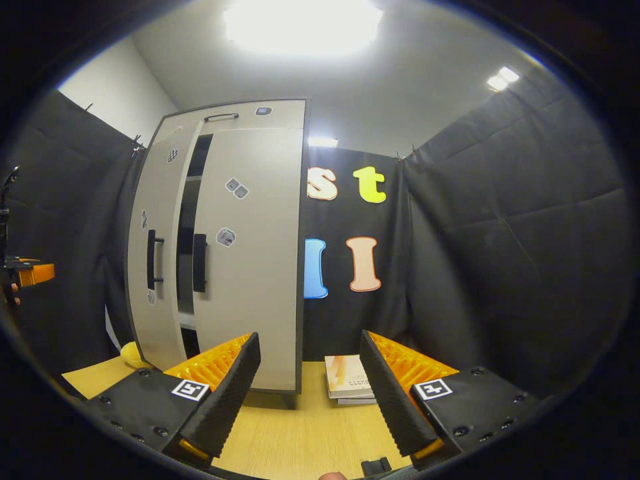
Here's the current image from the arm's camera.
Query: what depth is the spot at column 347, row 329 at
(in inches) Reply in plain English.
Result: The distance from the camera to the spot at column 347, row 329 is 39.2 in.
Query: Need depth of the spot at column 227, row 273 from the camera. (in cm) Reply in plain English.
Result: The camera sees the spot at column 227, row 273 at a depth of 46.2 cm.
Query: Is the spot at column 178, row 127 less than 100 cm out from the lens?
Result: Yes.
